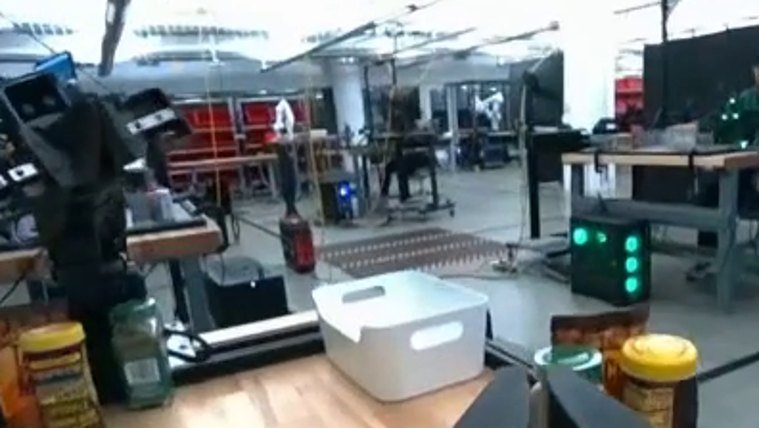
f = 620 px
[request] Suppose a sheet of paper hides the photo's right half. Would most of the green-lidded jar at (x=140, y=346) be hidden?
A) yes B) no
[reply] B) no
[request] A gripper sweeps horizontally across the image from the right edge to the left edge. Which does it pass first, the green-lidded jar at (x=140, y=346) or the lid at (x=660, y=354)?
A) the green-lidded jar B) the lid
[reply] B) the lid
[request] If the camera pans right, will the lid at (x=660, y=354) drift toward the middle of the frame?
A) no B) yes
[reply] B) yes
